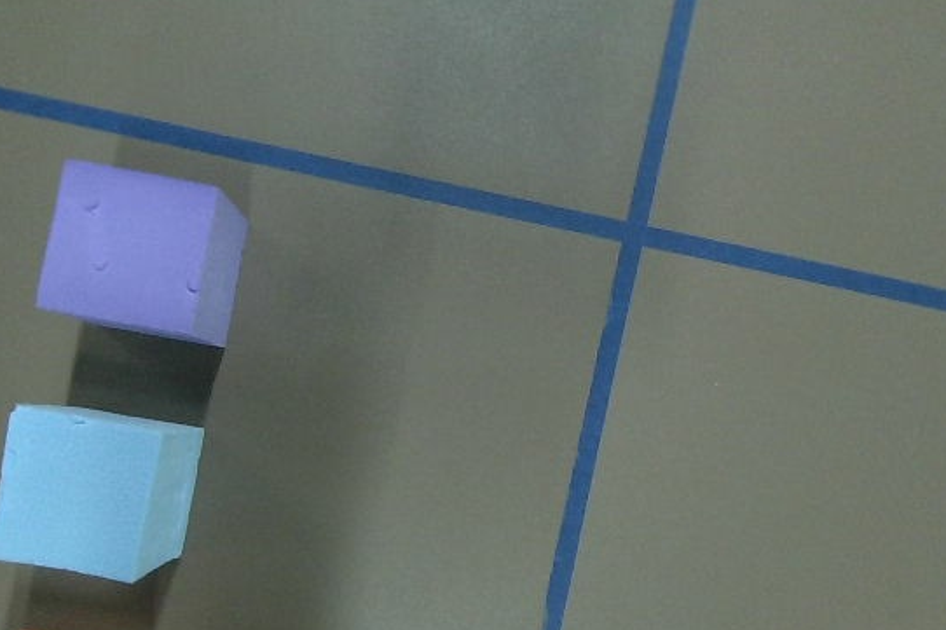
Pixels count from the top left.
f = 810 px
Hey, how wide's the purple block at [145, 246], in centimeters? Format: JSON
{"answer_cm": 7.9}
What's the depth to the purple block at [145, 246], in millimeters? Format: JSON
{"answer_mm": 316}
